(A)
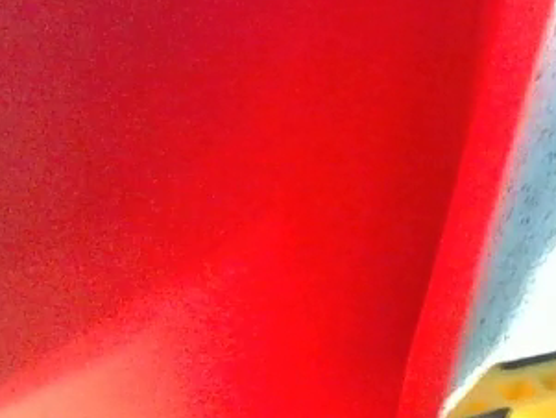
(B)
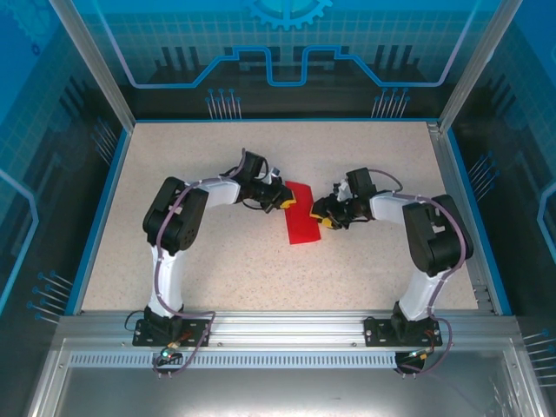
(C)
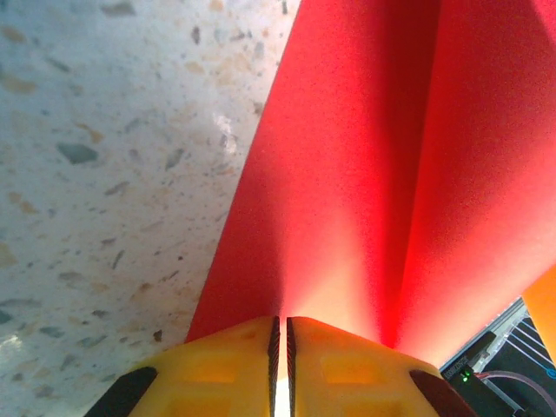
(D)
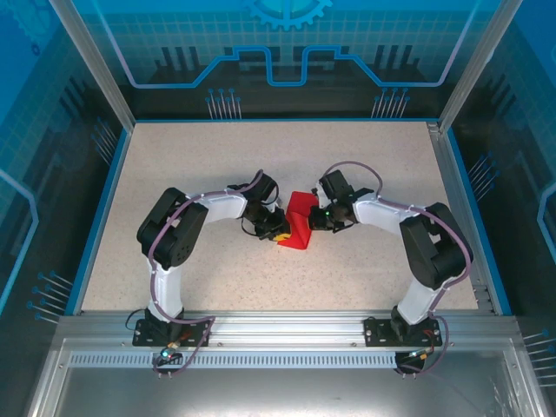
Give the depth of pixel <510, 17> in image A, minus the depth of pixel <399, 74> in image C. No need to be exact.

3 inches

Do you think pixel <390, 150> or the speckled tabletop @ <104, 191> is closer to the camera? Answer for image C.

The speckled tabletop @ <104, 191>

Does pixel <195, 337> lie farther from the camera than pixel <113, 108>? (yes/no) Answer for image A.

Yes

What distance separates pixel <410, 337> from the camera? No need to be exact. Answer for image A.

Approx. 7 inches

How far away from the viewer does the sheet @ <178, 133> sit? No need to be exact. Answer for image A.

Approx. 4 inches

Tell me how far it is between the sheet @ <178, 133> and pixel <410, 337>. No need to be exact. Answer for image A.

Approx. 4 inches

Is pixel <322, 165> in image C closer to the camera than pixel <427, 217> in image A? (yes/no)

Yes

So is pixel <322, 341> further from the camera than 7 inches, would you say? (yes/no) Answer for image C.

No

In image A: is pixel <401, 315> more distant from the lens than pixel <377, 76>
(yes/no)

Yes

